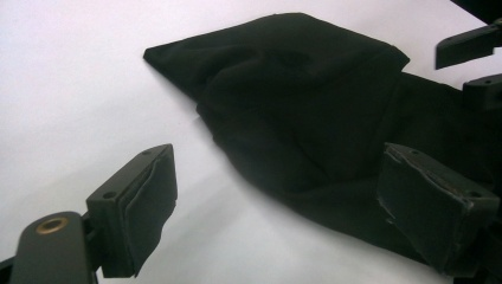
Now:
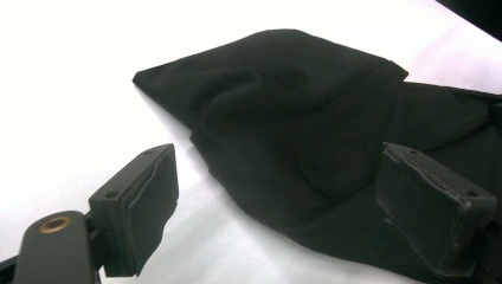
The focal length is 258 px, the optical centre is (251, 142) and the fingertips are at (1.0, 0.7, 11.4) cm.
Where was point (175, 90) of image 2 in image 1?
[182, 65]
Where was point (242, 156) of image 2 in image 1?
[245, 126]
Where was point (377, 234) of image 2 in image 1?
[372, 212]
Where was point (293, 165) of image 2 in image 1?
[293, 137]
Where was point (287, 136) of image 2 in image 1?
[288, 110]
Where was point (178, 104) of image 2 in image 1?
[184, 78]
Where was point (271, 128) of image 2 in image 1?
[273, 102]
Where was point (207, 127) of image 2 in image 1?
[211, 99]
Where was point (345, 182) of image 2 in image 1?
[342, 156]
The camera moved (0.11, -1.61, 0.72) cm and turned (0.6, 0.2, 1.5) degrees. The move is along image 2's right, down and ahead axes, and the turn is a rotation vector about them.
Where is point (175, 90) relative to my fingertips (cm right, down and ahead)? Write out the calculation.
Same point in image 1: (182, 65)
Lens distortion: small
Corrected for the turn = (182, 65) rotated by (-0.6, -0.2, -1.5) degrees = (179, 70)
Parallax in y = 70 - 90 = -20 px
Pixels from centre = 70 - 142 = -72 px
Depth = (focal length * move down - pixels from centre * move ahead) / parallax = (258 * (-1.61) - (-72) * 0.72) / (-20) = (-415.38 - (-51.84)) / (-20) = -363.54 / (-20) = 18.2 cm
Right of the camera = (x - centre x) * depth / focal length = (175 - 251) * 18.2 / 258 = -5.4 cm
Down from the camera = (y - centre y) * depth / focal length = (90 - 142) * 18.2 / 258 = -3.7 cm
Offset = (right, down, depth) - fingertips = (-5.4, -3.7, 18.2) - (1.0, 0.7, 11.4) = (-6.4, -4.4, 6.8) cm
Between the fingers? no
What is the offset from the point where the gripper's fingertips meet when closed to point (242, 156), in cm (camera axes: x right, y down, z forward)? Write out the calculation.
Same point in image 1: (245, 126)
Lens distortion: small
Corrected for the turn = (245, 126) rotated by (-0.6, -0.2, -1.5) degrees = (244, 129)
Parallax in y = 129 - 156 = -27 px
Pixels from centre = 129 - 142 = -13 px
Depth = (focal length * move down - pixels from centre * move ahead) / parallax = (258 * (-1.61) - (-13) * 0.72) / (-27) = (-415.38 - (-9.36)) / (-27) = -406.02 / (-27) = 15.0 cm
Right of the camera = (x - centre x) * depth / focal length = (242 - 251) * 15.0 / 258 = -0.5 cm
Down from the camera = (y - centre y) * depth / focal length = (156 - 142) * 15.0 / 258 = 0.8 cm
Offset = (right, down, depth) - fingertips = (-0.5, 0.8, 15.0) - (1.0, 0.7, 11.4) = (-1.5, 0.1, 3.6) cm
Between the fingers? no
